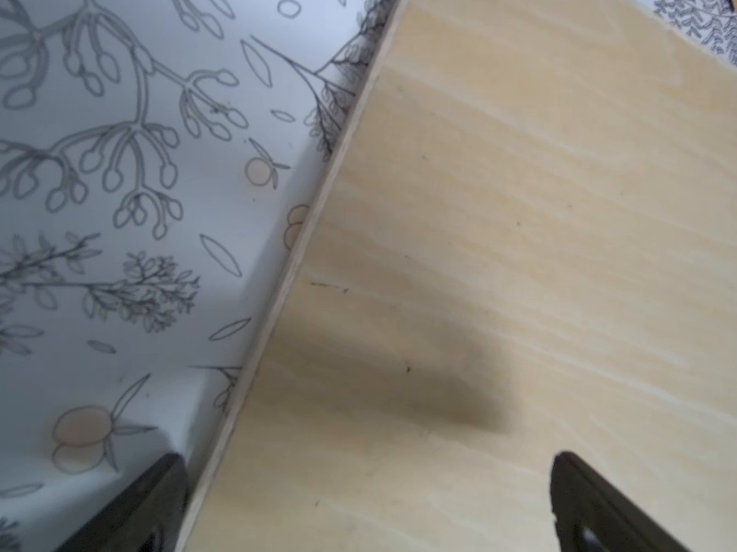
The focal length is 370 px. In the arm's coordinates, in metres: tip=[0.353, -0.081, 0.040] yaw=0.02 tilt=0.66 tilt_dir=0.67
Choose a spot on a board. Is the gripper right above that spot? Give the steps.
Board: pixel (593, 270)
Spot straight below the gripper: (330, 429)
Offset right in the image ≈ 0.093 m
Offset up in the image ≈ 0.043 m
Image right, in the arm's axes = (cos(yaw), sin(yaw)) = (cos(0.02), sin(0.02)) = (1.000, 0.020)
Image up, in the arm's axes = (-sin(yaw), cos(yaw)) = (-0.020, 1.000)
Move = offset right × image right + offset up × image up = 0.093 × (1.000, 0.020) + 0.043 × (-0.020, 1.000) = (0.092, 0.045) m
New position = tip + move = (0.353, -0.081) + (0.092, 0.045) = (0.445, -0.036) m
Distance to move = √(0.092² + 0.045²) = 0.102 m
Lined up (within 0.02 m)? 0.102 ≥ 0.02, so no
